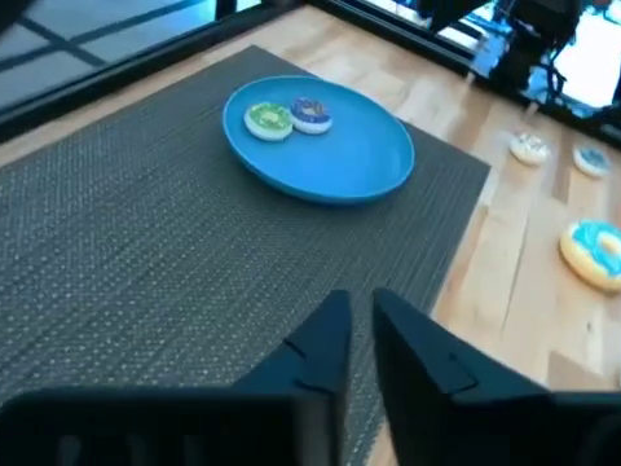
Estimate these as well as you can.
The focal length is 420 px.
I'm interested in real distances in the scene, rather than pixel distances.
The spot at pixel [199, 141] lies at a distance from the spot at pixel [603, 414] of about 41.7 centimeters.
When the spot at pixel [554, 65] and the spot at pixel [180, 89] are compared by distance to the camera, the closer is the spot at pixel [180, 89].
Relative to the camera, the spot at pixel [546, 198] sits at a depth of 49.5 centimeters.
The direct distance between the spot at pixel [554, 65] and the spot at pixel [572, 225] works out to 31.6 centimeters.
